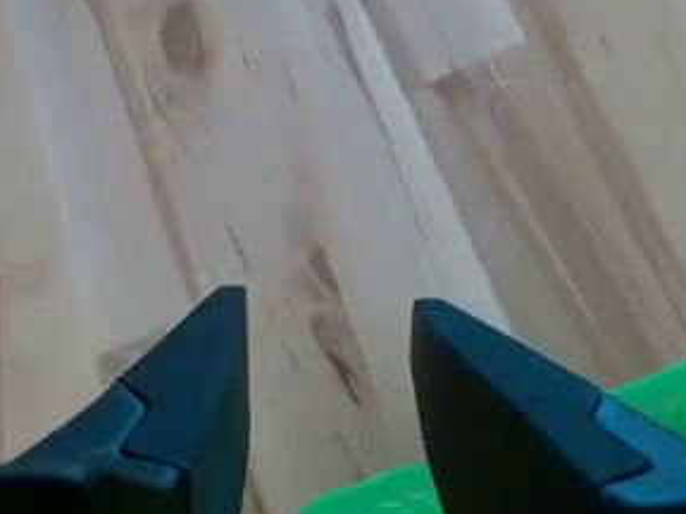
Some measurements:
Ranking the surface at (75,232) and the surface at (684,227) by distance from the camera, which comes out farther?
The surface at (75,232).
Please determine whether the surface at (570,403) is closer to the camera than the surface at (463,170).
Yes.
Quick one: depth of the surface at (315,467)? Roughly is fine.
0.24 metres.
The surface at (463,170) and the surface at (129,179): distance? Roughly is fine.
0.12 metres.
What depth does the camera see the surface at (129,179) at? Roughly is fine.
0.27 metres.
Distance of the surface at (539,274) from the lens? Roughly is fine.
0.24 metres.
